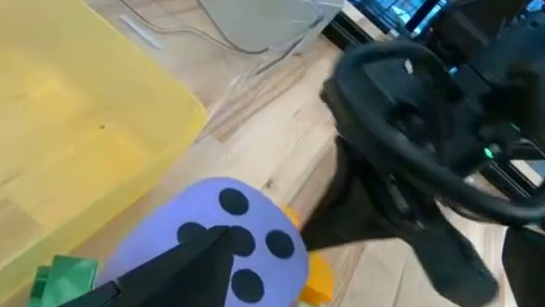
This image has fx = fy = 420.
Q: Looking at a transparency of this image from the side where it reads correctly, is the yellow tray seen at (57,120) to the right or left?
A: left
Q: Of left or right, which half of the picture lacks the part of the yellow tray seen at (57,120)?
A: right
